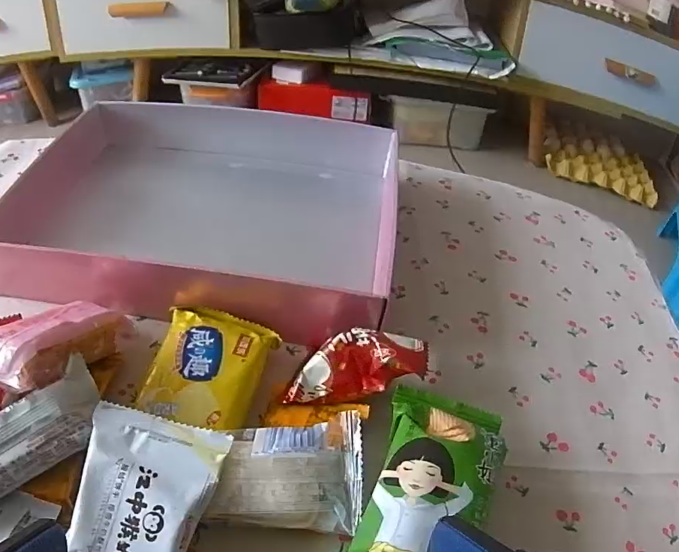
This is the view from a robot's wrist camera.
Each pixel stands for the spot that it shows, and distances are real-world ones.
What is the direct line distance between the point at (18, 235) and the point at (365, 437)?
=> 26.3 cm.
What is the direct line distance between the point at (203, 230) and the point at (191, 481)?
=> 20.9 cm.
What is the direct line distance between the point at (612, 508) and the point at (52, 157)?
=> 43.1 cm.
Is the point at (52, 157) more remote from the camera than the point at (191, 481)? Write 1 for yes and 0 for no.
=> 1
